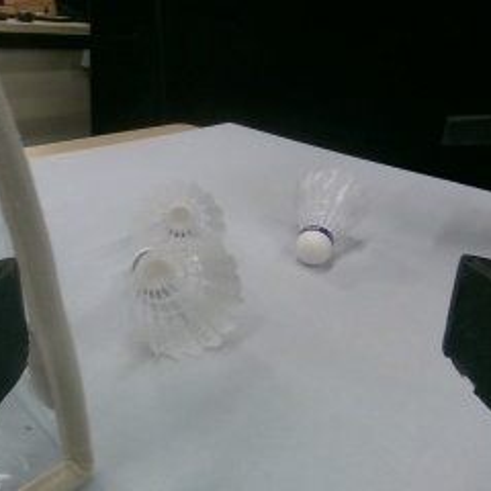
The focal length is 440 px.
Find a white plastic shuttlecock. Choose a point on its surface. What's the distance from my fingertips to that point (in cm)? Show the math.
Where the fingertips would meet: at (231, 271), depth ≈ 11.2 cm
White plastic shuttlecock: at (330, 193), depth ≈ 34.6 cm
Ahead = object depth − fingertip depth = 34.6 − 11.2 = 23.4 cm
Right of the fingertips ≈ 10.0 cm
Down from the fingertips ≈ -4.7 cm
Distance = √(ahead² + right² + down²) = √(23.4² + 10.0² + (-4.7)²) = 25.9 cm
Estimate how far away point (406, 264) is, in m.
0.344
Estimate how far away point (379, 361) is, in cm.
24.1
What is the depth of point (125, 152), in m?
0.527
